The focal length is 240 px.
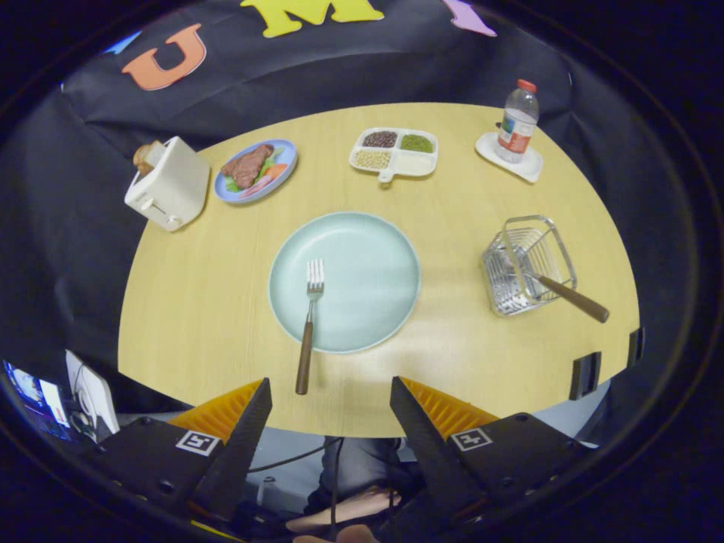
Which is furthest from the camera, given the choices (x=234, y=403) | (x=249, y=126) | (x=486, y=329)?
(x=249, y=126)

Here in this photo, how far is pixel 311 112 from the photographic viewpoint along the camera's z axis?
61.2 centimetres

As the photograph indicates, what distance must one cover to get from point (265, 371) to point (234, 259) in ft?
0.705

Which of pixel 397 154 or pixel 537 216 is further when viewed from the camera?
pixel 397 154

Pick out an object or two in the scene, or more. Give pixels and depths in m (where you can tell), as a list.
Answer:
- wire cutlery holder (529, 264)
- plate (367, 256): 0.326 m

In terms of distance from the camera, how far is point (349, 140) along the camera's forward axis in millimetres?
458

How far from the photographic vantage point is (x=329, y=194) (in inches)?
15.51

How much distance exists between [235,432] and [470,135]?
633 millimetres

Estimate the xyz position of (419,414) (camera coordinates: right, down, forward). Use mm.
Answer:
(30, 77, 94)

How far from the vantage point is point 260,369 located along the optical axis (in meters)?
0.285

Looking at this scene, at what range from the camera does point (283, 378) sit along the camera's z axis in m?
0.278

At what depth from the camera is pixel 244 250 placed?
369mm

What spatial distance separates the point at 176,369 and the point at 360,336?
33.2 cm

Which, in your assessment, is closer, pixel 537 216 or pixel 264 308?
pixel 537 216

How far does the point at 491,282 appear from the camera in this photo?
27.0cm

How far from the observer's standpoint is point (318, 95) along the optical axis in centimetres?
54.8

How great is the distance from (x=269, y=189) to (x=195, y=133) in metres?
0.587

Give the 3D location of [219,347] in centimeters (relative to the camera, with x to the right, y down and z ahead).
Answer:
(-21.1, 13.2, 30.4)
